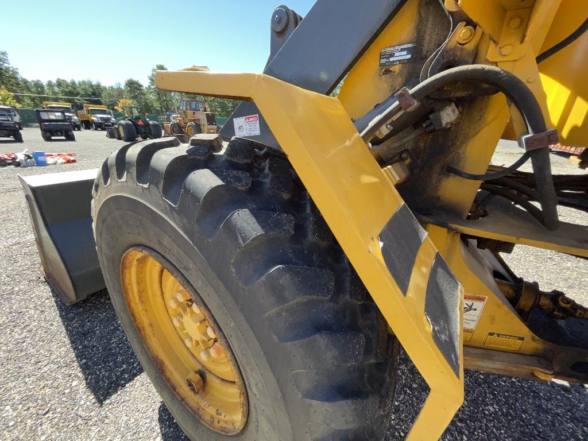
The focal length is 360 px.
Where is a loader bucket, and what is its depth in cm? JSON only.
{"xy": [65, 231], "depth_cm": 266.1}
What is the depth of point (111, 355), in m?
2.537
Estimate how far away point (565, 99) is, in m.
2.190
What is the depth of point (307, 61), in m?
2.246
